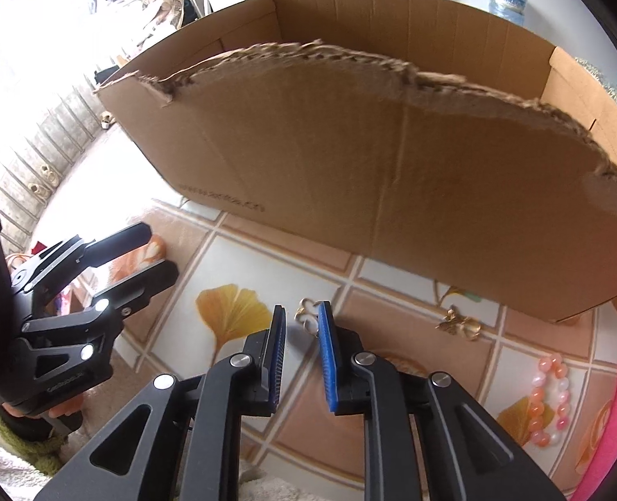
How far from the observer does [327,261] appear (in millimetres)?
139

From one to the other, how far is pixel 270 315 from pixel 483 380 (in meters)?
0.124

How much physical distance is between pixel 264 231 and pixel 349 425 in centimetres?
12.1

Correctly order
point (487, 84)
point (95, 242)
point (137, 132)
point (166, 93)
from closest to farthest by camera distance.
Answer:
point (166, 93), point (137, 132), point (95, 242), point (487, 84)

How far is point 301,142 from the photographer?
65 mm

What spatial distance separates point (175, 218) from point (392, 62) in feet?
0.595

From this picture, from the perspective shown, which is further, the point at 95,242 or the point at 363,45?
the point at 363,45

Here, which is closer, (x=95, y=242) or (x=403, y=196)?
(x=403, y=196)

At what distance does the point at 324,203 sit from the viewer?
0.092 meters

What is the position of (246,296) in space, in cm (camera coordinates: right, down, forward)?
(-3.5, 2.6, 13.8)

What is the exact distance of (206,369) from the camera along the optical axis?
122mm

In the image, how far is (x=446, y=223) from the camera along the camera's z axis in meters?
0.070

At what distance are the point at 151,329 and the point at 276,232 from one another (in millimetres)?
107

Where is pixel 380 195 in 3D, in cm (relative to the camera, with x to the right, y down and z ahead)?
(2.2, -1.7, 7.3)

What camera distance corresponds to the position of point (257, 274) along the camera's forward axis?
14.3cm

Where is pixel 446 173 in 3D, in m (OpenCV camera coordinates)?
(0.034, -0.019, 0.053)

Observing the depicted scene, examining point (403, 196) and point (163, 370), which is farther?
point (163, 370)

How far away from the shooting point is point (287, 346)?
123 mm

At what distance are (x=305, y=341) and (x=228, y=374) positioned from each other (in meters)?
0.059

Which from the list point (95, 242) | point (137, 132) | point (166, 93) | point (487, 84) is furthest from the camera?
point (487, 84)

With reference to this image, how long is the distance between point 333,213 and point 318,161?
0.095ft

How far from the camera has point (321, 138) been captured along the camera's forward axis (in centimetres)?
6.1

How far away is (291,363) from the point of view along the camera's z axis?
118mm
